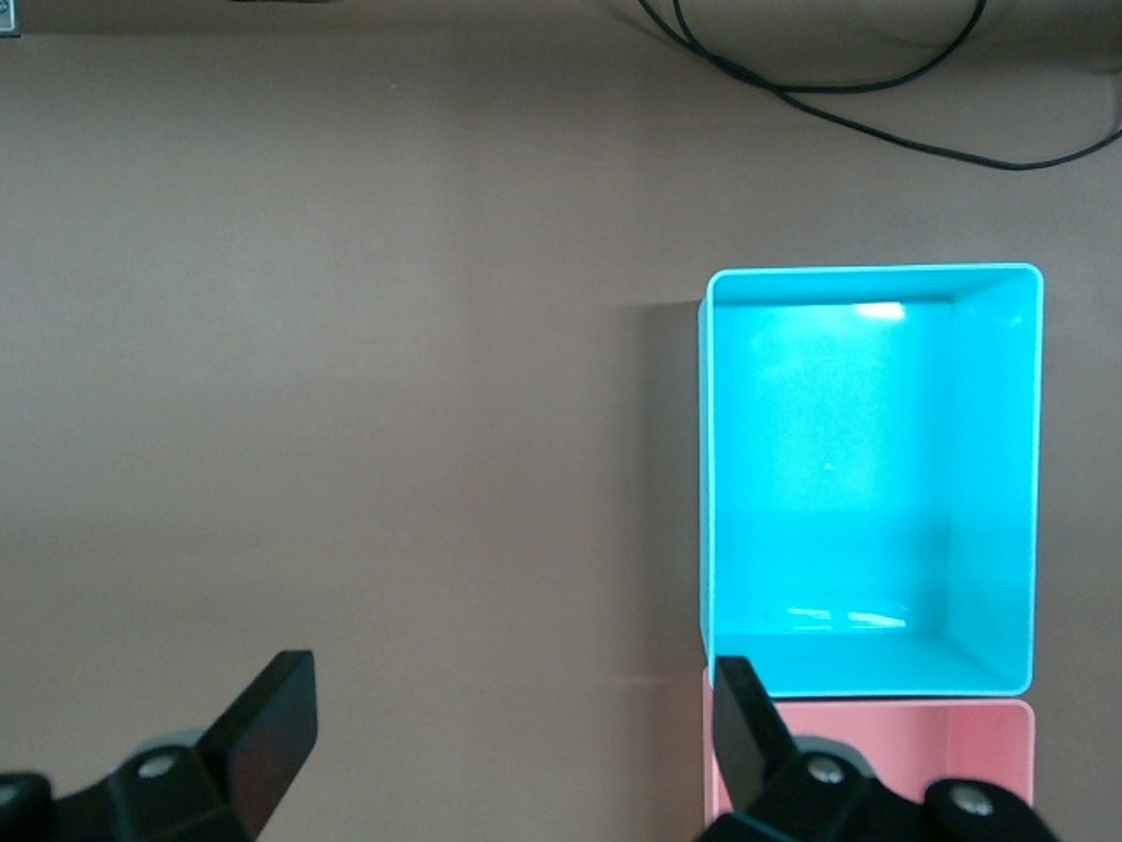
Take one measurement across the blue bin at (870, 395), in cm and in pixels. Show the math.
Physical span ≈ 32.3 cm
Edges: (871, 269), (871, 695)
Span in pixels = 695 - 269 = 426 px
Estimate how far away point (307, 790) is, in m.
0.635
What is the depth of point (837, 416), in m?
0.595
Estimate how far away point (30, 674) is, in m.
0.636
